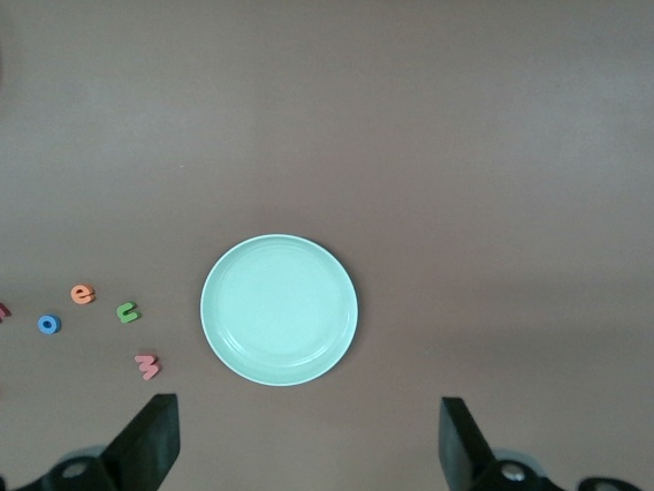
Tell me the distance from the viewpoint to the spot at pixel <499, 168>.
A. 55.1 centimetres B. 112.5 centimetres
A. 55.1 centimetres
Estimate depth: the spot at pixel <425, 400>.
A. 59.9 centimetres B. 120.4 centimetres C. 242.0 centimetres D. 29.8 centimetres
A. 59.9 centimetres
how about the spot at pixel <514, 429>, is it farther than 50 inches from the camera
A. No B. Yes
A. No
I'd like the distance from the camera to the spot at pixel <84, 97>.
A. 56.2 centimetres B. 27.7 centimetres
A. 56.2 centimetres
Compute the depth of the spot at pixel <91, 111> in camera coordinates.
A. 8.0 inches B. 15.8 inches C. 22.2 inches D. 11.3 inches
C. 22.2 inches
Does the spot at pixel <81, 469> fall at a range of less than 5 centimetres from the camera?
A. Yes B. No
B. No
